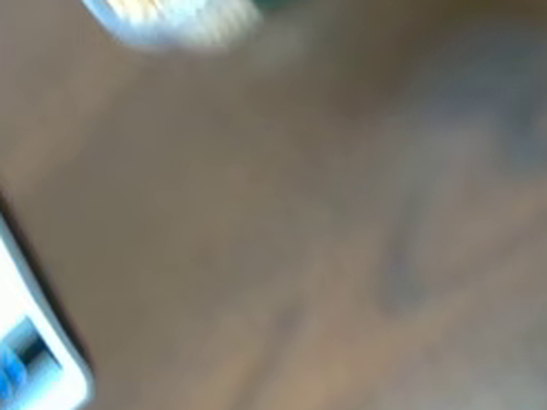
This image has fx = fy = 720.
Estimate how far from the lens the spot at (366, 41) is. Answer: 38.9 centimetres.
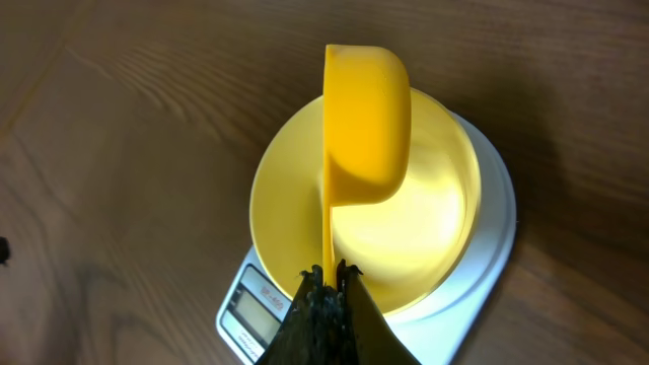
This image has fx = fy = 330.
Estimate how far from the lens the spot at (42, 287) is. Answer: 41.4 centimetres.
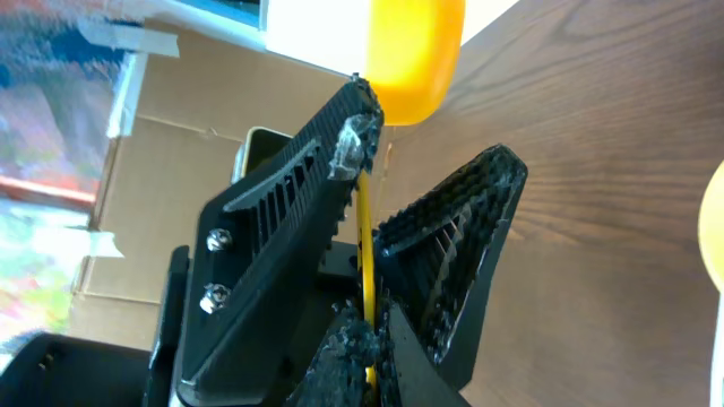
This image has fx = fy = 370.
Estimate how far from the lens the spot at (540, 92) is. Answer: 44.1 centimetres.
